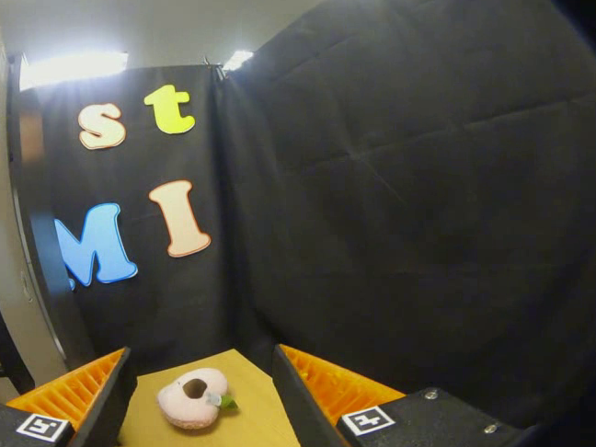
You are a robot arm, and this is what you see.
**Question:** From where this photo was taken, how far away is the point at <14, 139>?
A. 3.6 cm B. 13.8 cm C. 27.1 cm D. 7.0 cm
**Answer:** C.

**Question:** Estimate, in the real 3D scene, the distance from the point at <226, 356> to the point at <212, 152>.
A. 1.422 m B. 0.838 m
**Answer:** B.

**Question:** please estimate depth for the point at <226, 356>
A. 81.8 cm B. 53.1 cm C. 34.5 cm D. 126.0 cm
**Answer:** A.

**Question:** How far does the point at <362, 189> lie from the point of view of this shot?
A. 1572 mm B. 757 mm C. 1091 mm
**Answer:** B.

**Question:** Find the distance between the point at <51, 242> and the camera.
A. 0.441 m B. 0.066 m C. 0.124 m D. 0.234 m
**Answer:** A.

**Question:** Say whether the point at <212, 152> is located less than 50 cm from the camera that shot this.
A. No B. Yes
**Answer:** A.

